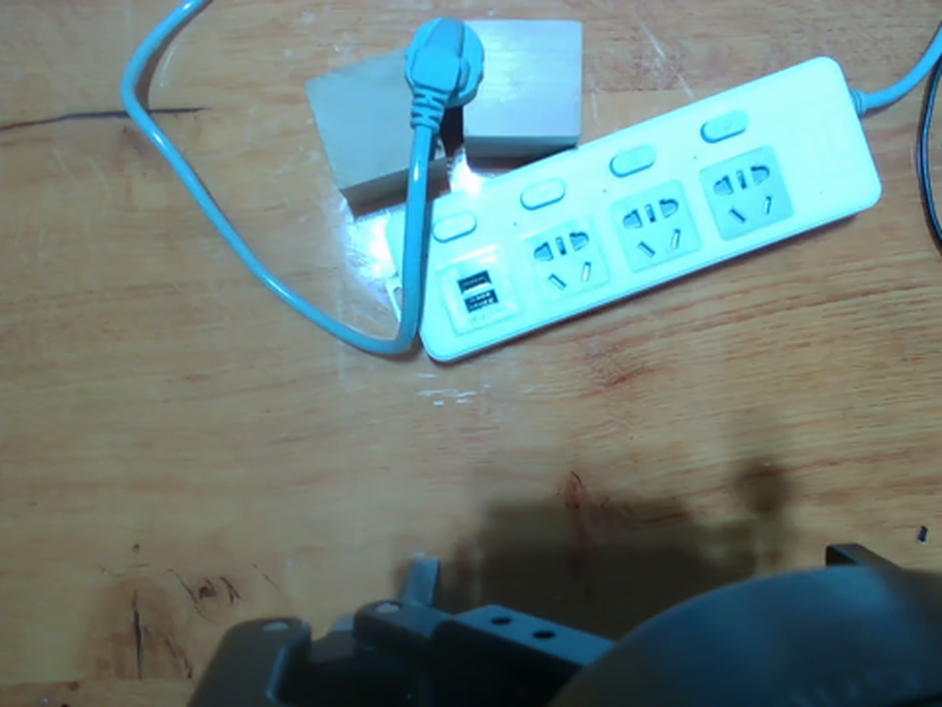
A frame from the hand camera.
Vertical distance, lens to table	0.43 metres
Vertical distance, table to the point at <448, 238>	0.03 metres
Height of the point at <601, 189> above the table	0.03 metres
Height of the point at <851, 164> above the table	0.03 metres
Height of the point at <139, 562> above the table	0.00 metres
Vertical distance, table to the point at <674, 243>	0.03 metres
